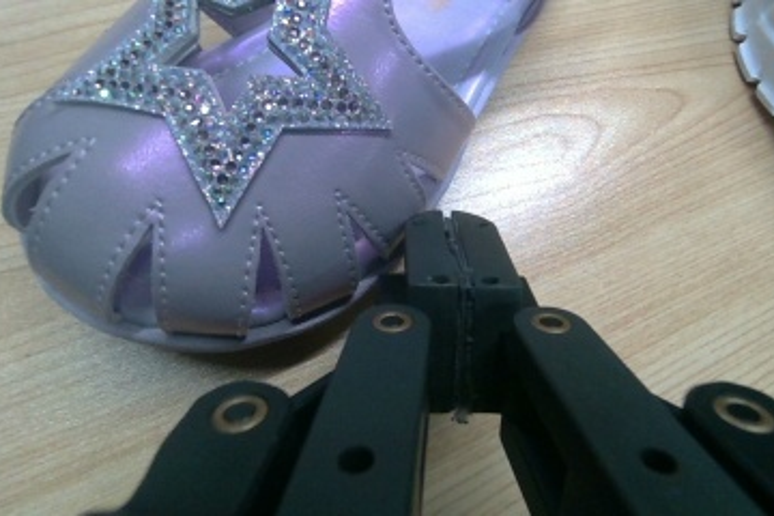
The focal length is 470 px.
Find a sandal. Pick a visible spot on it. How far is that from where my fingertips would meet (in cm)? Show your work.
Where the fingertips would meet: at (435, 237), depth ≈ 10.8 cm
Sandal: at (226, 168), depth ≈ 8.0 cm
Ahead = object depth - fingertip depth = 8.0 - 10.8 = -2.8 cm
Right of the fingertips ≈ -3.7 cm
Down from the fingertips ≈ -1.1 cm
Straight-line distance = √(ahead² + right² + down²) = √((-2.8)² + (-3.7)² + (-1.1)²) = 4.8 cm
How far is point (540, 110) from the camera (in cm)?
14.2
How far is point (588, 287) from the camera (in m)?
0.126
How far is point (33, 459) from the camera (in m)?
0.090
